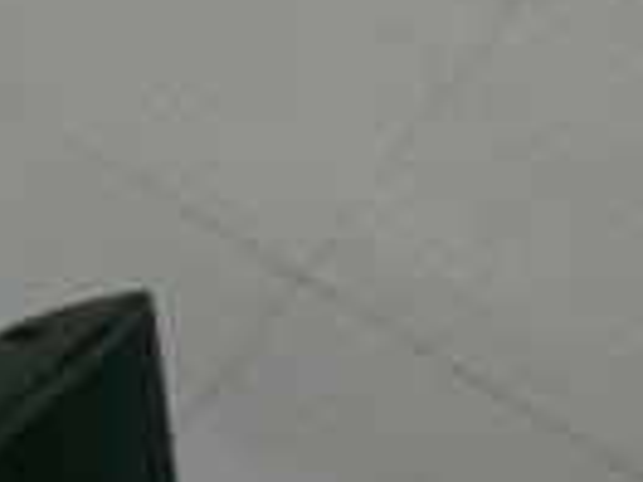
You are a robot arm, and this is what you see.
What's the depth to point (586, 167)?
Approximately 0.197 meters

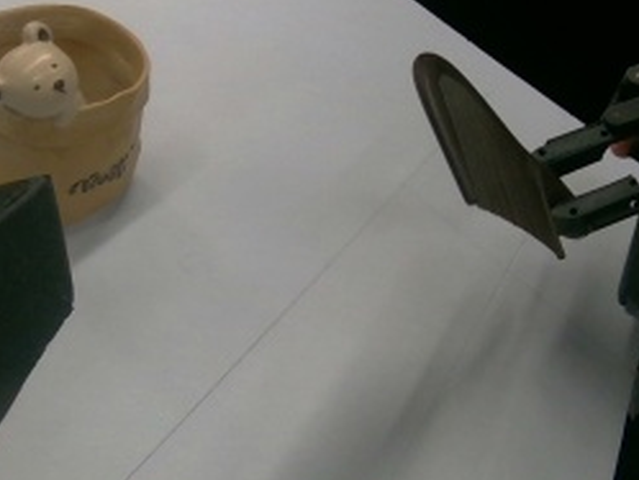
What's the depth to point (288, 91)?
Approximately 0.407 meters

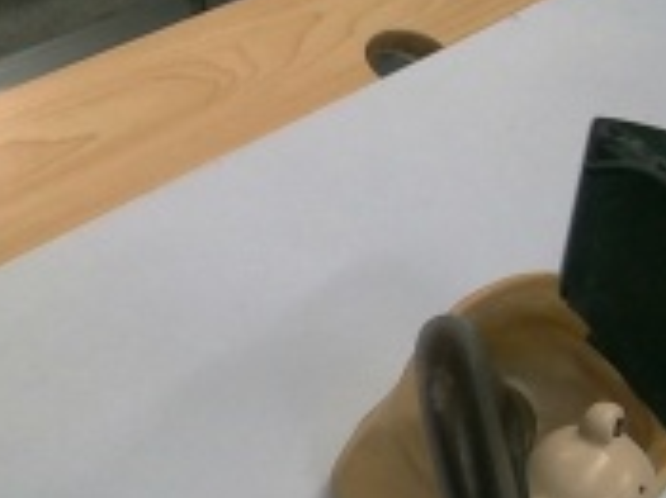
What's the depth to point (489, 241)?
Approximately 0.352 meters

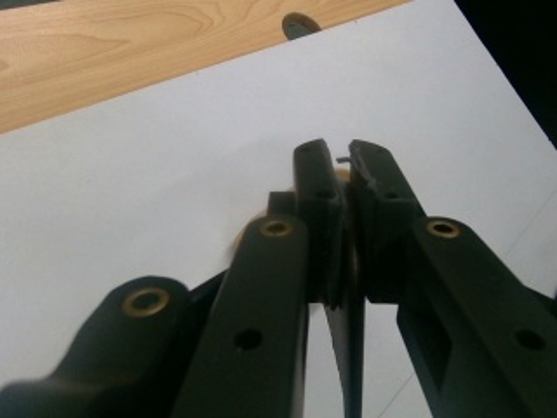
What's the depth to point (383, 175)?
Approximately 0.096 meters

